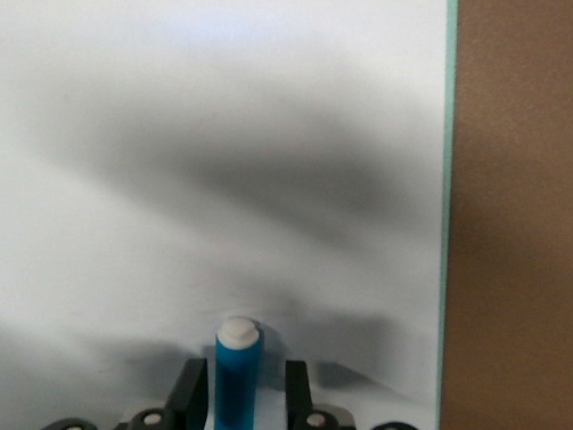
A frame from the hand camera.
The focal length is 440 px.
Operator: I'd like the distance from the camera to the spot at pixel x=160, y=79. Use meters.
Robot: 0.146 m.
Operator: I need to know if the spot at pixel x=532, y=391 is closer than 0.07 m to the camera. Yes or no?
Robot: No.
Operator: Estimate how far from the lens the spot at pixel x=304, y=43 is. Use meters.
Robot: 0.142 m.
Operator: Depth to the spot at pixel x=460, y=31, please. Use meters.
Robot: 0.141 m.
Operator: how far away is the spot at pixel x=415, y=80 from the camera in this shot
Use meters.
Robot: 0.144 m.
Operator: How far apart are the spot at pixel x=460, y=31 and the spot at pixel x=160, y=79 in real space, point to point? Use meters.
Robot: 0.098 m.
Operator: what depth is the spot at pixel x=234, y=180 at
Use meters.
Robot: 0.153 m.
